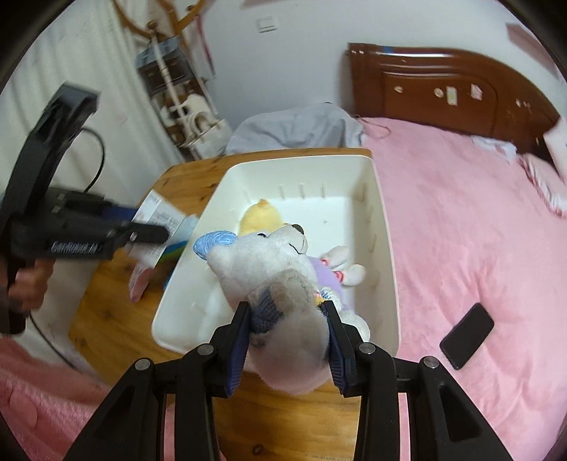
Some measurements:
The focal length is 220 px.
<question>Camera distance of the spot at pixel (226, 204)?</question>
<answer>34.8 cm</answer>
<question>Camera distance of the spot at pixel (414, 275)?</question>
<answer>38.8 cm</answer>
<question>Camera distance of the spot at pixel (128, 307)?</question>
<answer>32.4 cm</answer>
<question>Camera distance of the spot at pixel (351, 291)?</question>
<answer>27.2 cm</answer>
<question>Camera distance of the spot at pixel (257, 168)?</question>
<answer>36.1 cm</answer>
<question>Camera distance of the spot at pixel (331, 355)?</question>
<answer>8.7 cm</answer>
<question>What's the 3D distance the spot at pixel (414, 275) to the spot at pixel (128, 307)?</question>
<answer>56.5 cm</answer>
<question>Estimate the distance that separates the spot at pixel (226, 204) and the spot at pixel (257, 168).</question>
<answer>8.4 cm</answer>
